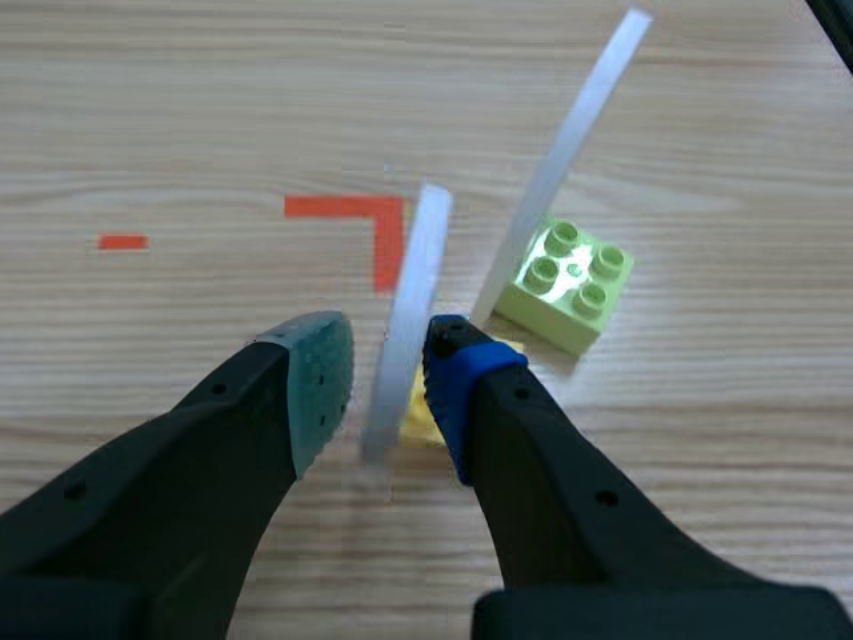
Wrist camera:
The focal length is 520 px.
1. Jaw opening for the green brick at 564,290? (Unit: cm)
3.0
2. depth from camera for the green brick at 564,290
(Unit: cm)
15.9
